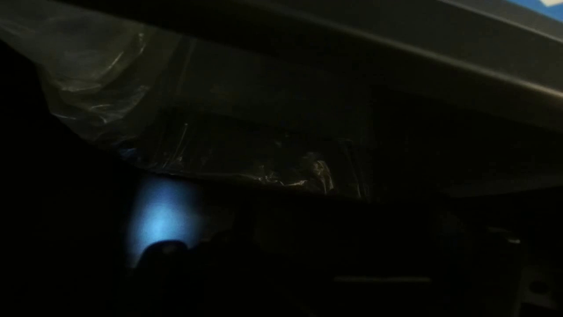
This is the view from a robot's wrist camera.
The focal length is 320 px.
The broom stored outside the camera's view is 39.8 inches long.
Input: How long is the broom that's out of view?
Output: The broom is 39.8 inches long.
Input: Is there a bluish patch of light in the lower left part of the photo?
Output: Yes, there is.
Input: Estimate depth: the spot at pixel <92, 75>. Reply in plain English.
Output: The camera sees the spot at pixel <92, 75> at a depth of 17.7 cm.
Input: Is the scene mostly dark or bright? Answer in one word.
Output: Dark
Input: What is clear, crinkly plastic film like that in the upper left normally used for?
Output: It is normally used to wrap, hold or protect things.
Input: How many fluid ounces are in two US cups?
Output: There are 16 US fluid ounces in two US cups.
